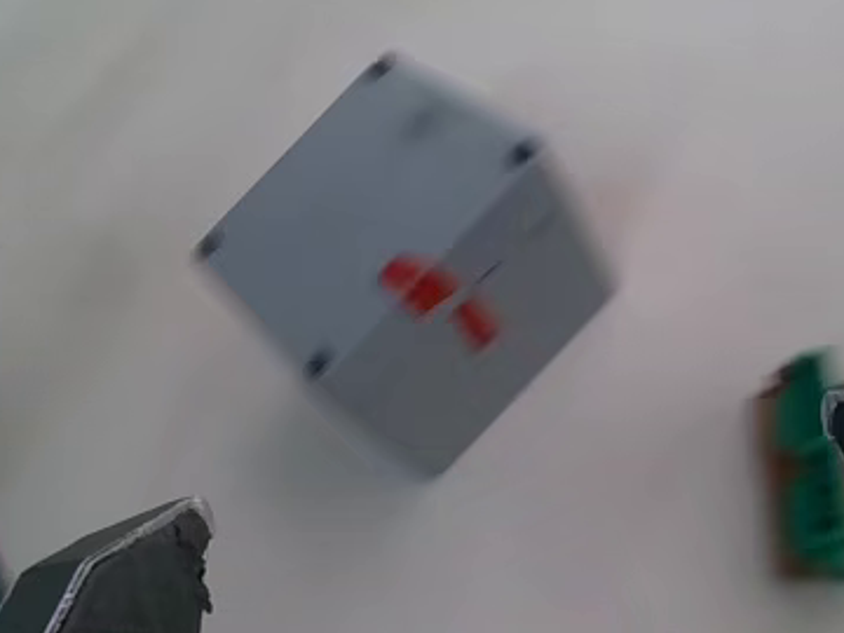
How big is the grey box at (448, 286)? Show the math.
True size ≈ 8.6 cm
Edge pixels: (297, 141), (537, 371)
Apparent size = √((537 - 297)² + (371 - 141)²) = 332 px
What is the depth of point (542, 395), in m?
0.238
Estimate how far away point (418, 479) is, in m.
0.241
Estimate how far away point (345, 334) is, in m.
0.201
